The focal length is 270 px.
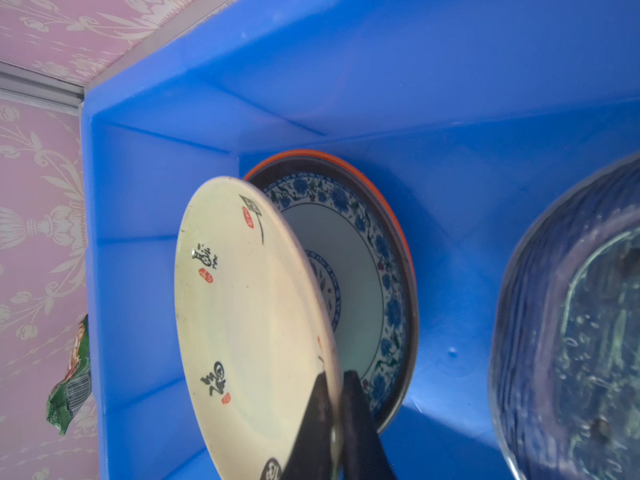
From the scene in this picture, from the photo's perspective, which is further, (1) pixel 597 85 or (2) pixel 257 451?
(2) pixel 257 451

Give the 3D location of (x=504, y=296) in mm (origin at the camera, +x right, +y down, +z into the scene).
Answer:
(72, 21, 102)

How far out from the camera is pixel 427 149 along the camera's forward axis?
13.5cm

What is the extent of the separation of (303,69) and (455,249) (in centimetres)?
10.2

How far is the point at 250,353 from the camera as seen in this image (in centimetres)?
15.8

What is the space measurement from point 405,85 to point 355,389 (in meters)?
0.095

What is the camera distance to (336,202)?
0.134 metres

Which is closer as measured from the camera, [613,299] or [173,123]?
[613,299]

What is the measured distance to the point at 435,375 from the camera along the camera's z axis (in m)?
0.141

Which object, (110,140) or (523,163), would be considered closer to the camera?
(523,163)

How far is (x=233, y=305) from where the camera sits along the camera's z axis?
16.5 cm

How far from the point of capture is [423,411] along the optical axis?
0.483 feet

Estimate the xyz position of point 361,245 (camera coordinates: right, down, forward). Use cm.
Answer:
(2.0, 0.2, 12.7)

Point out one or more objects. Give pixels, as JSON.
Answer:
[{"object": "glass plate", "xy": [613, 311]}]

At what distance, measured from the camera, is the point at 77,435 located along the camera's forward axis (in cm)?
52.6

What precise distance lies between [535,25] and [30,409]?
73.5 centimetres

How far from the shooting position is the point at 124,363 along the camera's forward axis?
170 millimetres

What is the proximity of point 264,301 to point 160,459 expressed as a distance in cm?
14.1
